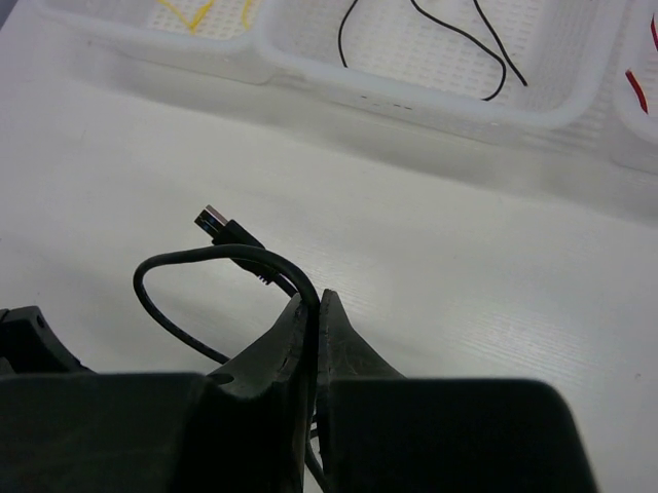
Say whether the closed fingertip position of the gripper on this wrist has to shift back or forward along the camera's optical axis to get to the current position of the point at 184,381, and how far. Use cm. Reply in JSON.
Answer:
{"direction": "back", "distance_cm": 11.5}

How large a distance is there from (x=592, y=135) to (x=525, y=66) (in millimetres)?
91

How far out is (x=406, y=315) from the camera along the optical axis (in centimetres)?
35.5

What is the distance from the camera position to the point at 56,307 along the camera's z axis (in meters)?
0.42

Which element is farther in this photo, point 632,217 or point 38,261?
point 38,261

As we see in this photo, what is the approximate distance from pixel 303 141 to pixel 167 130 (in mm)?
160

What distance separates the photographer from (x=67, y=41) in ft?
1.68

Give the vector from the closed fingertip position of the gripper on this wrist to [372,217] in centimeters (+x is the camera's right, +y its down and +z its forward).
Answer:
(4.4, -5.0, 23.4)

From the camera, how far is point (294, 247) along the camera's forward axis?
389 millimetres

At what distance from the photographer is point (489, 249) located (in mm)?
357

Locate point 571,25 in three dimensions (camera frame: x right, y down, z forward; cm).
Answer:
(22.7, -21.3, 38.0)

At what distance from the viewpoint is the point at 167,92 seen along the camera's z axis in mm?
463

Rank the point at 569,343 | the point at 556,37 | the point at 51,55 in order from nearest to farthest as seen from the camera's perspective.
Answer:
1. the point at 569,343
2. the point at 556,37
3. the point at 51,55

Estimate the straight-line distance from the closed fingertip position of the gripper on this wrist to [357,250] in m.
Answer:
0.23

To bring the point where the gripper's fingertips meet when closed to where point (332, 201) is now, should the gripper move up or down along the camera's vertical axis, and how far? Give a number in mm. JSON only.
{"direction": "up", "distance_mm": 65}

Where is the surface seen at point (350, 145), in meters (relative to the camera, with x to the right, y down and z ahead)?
(0.019, -0.104, 0.406)

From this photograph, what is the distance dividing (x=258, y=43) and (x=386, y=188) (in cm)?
16.7

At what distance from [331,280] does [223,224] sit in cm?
19.5

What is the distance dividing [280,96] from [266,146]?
0.197 ft

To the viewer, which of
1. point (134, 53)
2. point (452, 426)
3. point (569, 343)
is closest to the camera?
point (452, 426)

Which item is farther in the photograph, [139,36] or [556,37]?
[556,37]

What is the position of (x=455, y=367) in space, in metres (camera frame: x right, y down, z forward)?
(0.104, 0.098, 0.338)

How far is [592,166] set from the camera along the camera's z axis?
1.178 feet

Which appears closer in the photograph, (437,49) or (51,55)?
(437,49)

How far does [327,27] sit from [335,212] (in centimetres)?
20.1

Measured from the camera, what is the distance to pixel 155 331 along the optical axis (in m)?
0.39

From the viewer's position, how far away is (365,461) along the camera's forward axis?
30 mm
